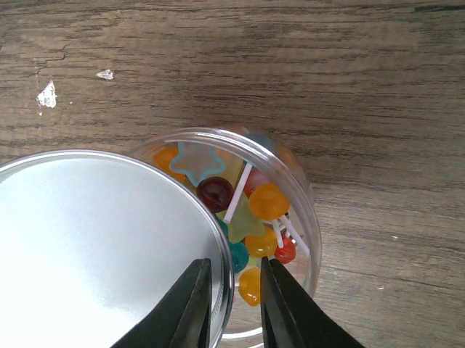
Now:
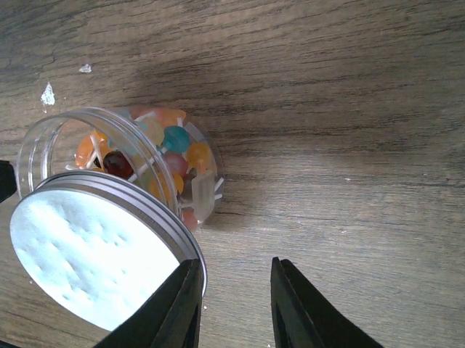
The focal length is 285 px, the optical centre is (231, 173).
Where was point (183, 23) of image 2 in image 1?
[240, 48]
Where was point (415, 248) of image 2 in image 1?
[451, 311]
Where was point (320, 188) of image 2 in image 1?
[364, 243]
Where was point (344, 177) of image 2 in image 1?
[391, 234]
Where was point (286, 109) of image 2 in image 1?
[342, 158]
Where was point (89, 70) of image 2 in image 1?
[109, 77]
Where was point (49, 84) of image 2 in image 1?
[51, 83]
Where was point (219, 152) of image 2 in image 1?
hidden
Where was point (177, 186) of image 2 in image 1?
moved
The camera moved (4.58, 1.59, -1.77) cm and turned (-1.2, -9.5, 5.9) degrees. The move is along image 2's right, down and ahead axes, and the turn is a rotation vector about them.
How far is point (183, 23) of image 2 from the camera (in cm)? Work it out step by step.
In image 1: (240, 48)
Lens distortion: small
Without the rotation = (240, 48) rotated by (1.2, 9.5, -5.9) degrees = (275, 36)
Disparity in x = 275 − 183 = 92 px
Pixels from centre = 275 − 231 = 44 px
Depth = (focal length × move right − pixels from centre × move ahead) / disparity = (285 × 4.58 − 44 × (-1.77)) / 92 = (1305.3 − (-77.88)) / 92 = 1383.18 / 92 = 15.0 cm
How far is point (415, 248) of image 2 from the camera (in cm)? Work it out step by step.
In image 1: (451, 311)
Lens distortion: small
Without the rotation = (451, 311) rotated by (1.2, 9.5, -5.9) degrees = (551, 297)
Disparity in x = 551 − 415 = 136 px
Pixels from centre = 551 − 231 = 320 px
Depth = (focal length × move right − pixels from centre × move ahead) / disparity = (285 × 4.58 − 320 × (-1.77)) / 136 = (1305.3 − (-566.4)) / 136 = 1871.7 / 136 = 13.8 cm
